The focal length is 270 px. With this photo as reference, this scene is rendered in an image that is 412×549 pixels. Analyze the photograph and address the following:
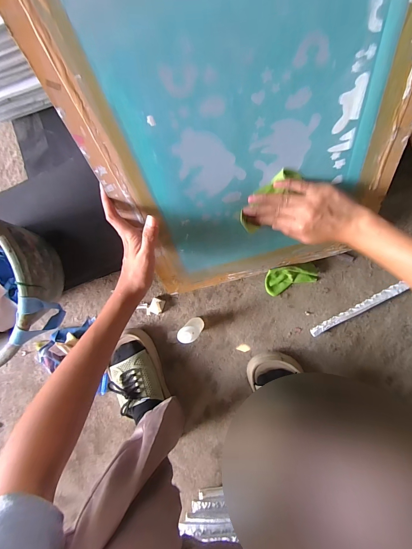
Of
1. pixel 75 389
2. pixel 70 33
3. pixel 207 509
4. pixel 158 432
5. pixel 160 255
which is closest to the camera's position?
pixel 70 33

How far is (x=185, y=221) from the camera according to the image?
15.48 inches

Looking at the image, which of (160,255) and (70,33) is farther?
(160,255)

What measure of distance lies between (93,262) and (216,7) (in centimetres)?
46.0

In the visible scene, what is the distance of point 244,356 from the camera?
54.9cm

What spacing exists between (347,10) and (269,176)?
0.528 ft

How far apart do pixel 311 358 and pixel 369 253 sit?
273 millimetres

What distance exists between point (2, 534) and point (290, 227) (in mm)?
419

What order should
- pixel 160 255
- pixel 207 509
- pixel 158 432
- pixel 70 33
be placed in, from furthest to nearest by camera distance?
pixel 207 509, pixel 160 255, pixel 158 432, pixel 70 33

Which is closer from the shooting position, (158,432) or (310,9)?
(310,9)

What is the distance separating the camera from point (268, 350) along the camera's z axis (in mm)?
545

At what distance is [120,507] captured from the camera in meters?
0.244

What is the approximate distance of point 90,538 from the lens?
222 millimetres

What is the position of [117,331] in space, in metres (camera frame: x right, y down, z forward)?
(-0.107, 0.070, 0.328)

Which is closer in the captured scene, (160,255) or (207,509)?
(160,255)

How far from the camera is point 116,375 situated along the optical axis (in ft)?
1.696

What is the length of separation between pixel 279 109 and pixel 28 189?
0.431m

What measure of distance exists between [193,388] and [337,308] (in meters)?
0.334

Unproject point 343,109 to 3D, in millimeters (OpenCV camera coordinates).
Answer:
(151, -180, 306)

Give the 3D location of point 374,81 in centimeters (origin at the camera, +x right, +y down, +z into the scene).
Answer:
(17.4, -19.9, 28.8)

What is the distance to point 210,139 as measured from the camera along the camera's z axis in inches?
12.25

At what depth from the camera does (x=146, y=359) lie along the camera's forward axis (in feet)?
1.715

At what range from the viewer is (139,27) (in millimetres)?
230
